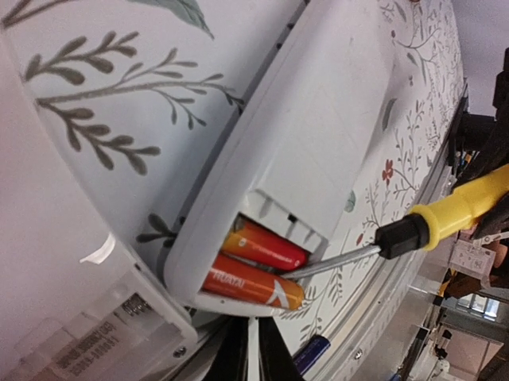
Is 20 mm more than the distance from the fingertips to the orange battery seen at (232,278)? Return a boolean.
false
